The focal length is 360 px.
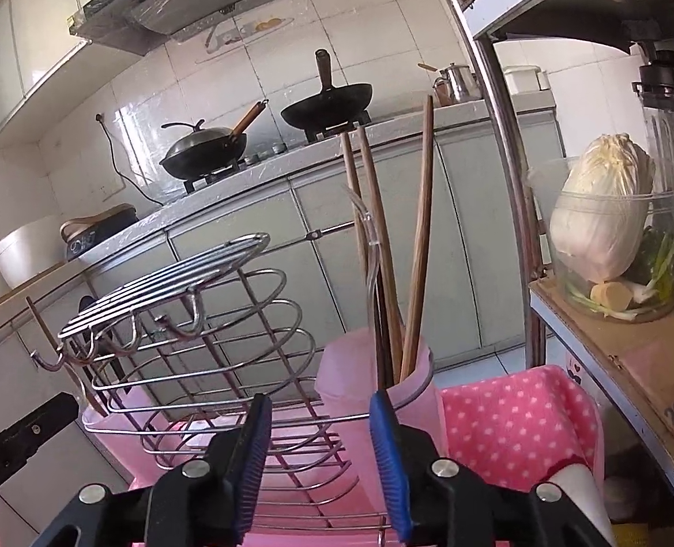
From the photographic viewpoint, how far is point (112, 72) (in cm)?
120.5

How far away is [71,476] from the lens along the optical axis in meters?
0.658

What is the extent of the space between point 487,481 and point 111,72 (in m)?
1.864

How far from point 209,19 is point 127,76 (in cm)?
47.1

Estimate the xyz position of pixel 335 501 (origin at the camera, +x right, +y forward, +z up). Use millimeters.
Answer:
(0, 227, -170)

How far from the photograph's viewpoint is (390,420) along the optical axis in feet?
0.327

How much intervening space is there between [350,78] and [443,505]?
1.488 meters

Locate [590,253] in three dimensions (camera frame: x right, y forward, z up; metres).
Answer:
(0.263, 0.301, 0.028)

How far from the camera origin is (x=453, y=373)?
3.526 ft

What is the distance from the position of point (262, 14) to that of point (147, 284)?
4.968 feet

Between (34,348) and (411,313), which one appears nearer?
(411,313)

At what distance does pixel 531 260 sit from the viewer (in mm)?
458

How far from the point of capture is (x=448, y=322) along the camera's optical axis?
1.023 meters

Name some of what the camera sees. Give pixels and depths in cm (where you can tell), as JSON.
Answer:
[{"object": "clear utensil", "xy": [373, 246]}, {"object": "wooden chopsticks", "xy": [420, 230], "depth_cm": 16.4}]

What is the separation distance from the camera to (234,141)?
42.61 inches

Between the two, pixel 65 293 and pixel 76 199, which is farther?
pixel 76 199

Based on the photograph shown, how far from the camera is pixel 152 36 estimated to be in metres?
1.145

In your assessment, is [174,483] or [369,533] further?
[369,533]
